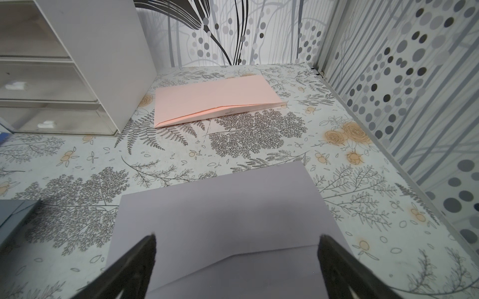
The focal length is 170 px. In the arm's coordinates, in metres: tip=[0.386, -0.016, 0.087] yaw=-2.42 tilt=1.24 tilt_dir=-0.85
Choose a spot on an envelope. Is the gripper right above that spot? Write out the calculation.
Envelope: pixel (193, 102)
Where the gripper would land: (236, 272)
Error right in the image ≈ -0.078 m
Error up in the image ≈ 0.230 m
Image right, in the arm's axes = (cos(yaw), sin(yaw)) = (cos(-2.42), sin(-2.42)) = (-0.751, -0.661)
Image up, in the arm's axes = (-sin(yaw), cos(yaw)) = (0.661, -0.751)
Move = error right * image right + error up * image up = -0.078 * (-0.751, -0.661) + 0.230 * (0.661, -0.751) = (0.211, -0.121) m
New position = tip + move = (0.386, -0.016) + (0.211, -0.121) = (0.597, -0.137) m
Distance to move = sqrt(0.211^2 + (-0.121)^2) = 0.243 m
Lined up (within 0.02 m)? 0.243 >= 0.02, so no
